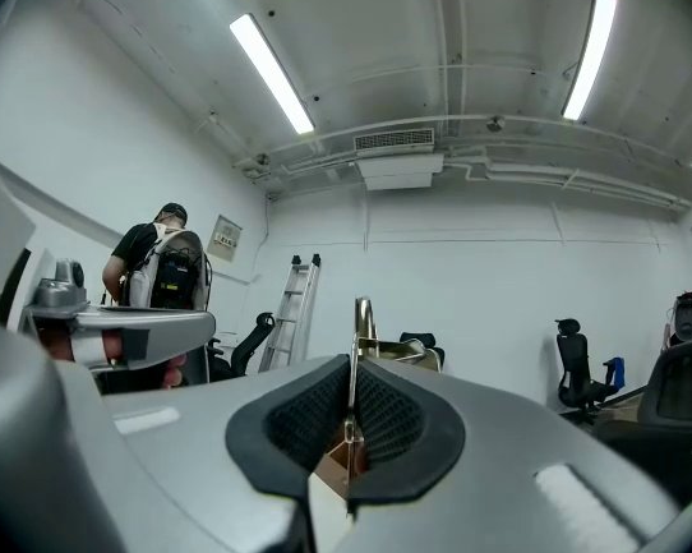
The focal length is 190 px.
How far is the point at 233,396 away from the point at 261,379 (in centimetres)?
1.8

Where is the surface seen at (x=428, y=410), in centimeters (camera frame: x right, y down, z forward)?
(2.6, 4.4, 5.2)

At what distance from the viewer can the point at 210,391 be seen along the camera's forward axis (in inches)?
2.17

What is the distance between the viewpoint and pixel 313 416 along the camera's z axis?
0.08m

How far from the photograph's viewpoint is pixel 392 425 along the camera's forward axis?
0.07m

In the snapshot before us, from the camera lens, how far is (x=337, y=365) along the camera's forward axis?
0.331ft

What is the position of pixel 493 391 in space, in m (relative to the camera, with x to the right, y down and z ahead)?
(0.052, 0.043, 0.053)

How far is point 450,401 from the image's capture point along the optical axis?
0.174 feet

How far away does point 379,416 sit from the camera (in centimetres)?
8.0

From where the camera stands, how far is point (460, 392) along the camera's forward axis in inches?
2.26

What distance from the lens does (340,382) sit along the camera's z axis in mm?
100

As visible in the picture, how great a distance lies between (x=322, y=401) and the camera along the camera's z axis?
8.3 cm

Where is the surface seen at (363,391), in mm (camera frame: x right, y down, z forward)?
(9, 63, 97)
